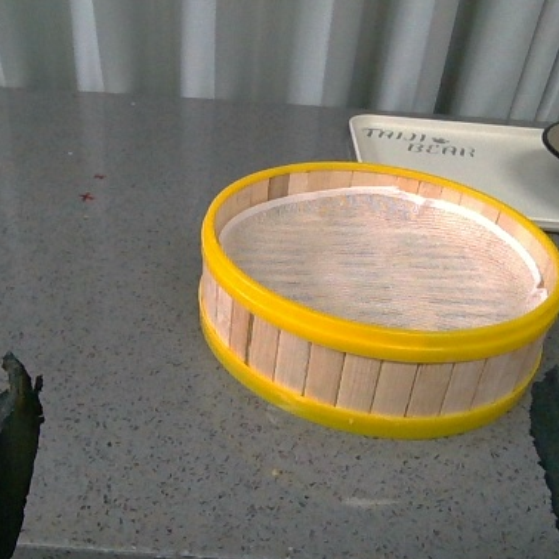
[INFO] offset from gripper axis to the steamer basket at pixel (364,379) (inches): right: 2.3, down: 4.5
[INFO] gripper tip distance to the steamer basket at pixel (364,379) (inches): 7.7
